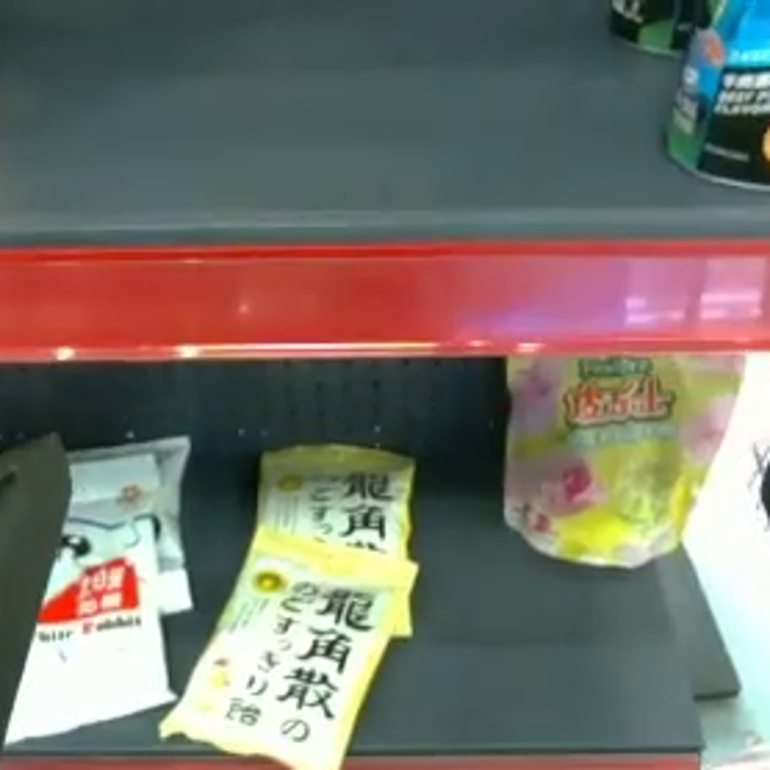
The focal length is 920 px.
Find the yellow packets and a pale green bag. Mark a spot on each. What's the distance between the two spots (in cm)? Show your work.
Yellow packets: at (322, 624), depth ≈ 68.1 cm
Pale green bag: at (624, 441), depth ≈ 68.7 cm
Gap in the image plane ≈ 26.4 cm
Depth gap = 68.7 - 68.1 = 0.6 cm
Total distance = sqrt(gap in the image plane^2 + depth gap^2) = sqrt(26.4^2 + 0.6^2) = 26.4 cm
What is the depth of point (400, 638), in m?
0.70
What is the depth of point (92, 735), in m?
0.65
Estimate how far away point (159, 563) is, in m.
0.72
